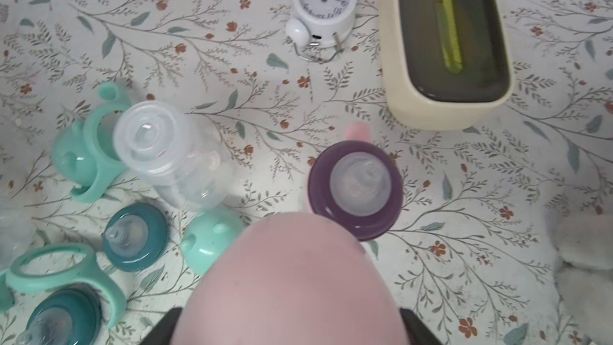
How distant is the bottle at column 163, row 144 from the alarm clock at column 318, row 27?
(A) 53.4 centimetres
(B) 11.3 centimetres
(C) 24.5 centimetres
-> (C) 24.5 centimetres
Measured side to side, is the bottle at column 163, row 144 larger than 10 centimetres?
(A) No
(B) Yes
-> (A) No
